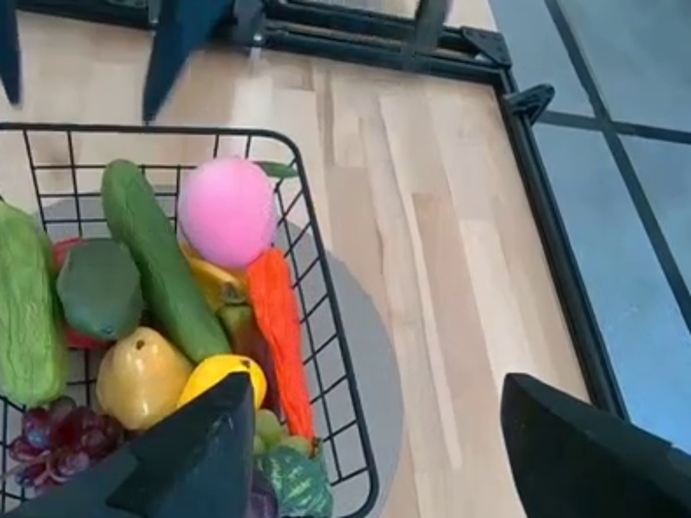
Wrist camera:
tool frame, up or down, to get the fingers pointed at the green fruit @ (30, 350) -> To aim directly at the green fruit @ (30, 350), the end effector must shift, in its own frame, down.
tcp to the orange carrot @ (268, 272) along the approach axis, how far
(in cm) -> Around 29.1 centimeters forward.
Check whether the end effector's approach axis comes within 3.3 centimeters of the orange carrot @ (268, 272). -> No
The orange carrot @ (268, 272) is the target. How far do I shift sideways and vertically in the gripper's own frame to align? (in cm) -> The gripper should go 4.3 centimeters left and 6.2 centimeters down.
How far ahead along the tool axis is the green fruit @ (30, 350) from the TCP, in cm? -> About 20.9 centimeters along the axis.
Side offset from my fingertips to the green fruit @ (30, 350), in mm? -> My estimate is 181 millimeters left.
